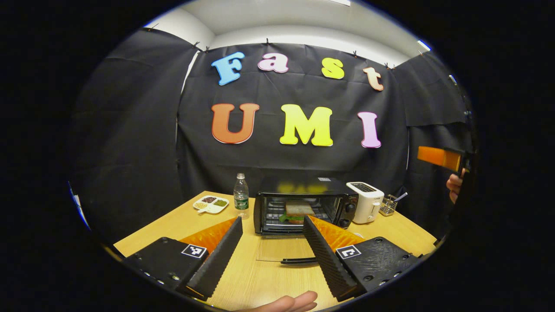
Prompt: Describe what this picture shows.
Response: A fisheye view shows a gripper with black and orange jaws facing a small oven on a wooden table, in front of a black curtain with colourful letters on it.

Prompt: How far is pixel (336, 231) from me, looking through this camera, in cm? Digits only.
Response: 10.0

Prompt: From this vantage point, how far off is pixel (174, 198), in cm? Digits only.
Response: 72.7

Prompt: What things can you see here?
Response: There is a wooden table with a clear bottle, a small black oven, a white appliance, a white divided dish and two gripper jaws, plus colourful letters on a black curtain and parts of a person's hands.

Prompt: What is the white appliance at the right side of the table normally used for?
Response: Toasting bread

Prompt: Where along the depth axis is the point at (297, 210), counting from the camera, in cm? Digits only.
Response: 46.1

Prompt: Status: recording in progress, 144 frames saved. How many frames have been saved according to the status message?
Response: The status message says 144 frames have been saved.

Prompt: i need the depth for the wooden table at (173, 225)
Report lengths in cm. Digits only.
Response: 35.6

